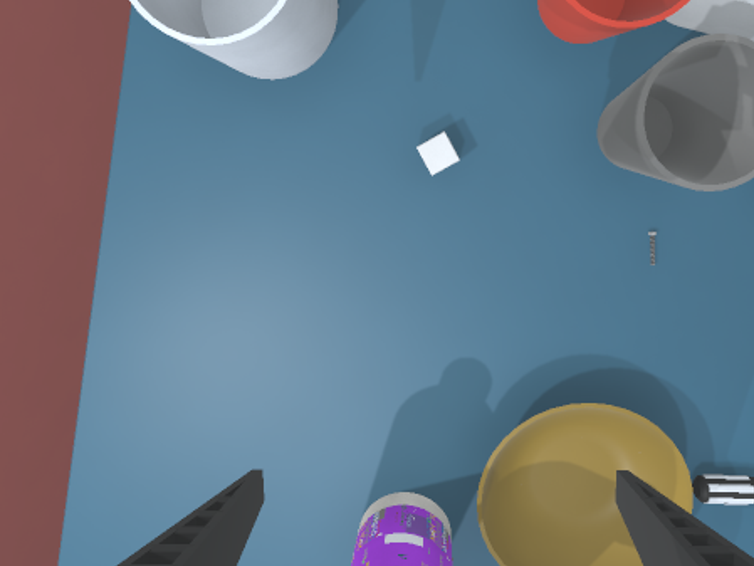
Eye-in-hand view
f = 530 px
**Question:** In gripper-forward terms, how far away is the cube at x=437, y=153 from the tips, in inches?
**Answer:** 7.7 inches

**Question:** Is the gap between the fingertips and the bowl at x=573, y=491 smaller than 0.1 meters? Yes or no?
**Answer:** No

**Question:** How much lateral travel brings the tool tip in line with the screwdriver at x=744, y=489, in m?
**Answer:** Right 0.210 meters

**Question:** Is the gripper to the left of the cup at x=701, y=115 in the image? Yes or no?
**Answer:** Yes

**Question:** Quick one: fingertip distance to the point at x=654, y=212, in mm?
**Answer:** 267 millimeters

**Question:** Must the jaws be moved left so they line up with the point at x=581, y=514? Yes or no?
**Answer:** No

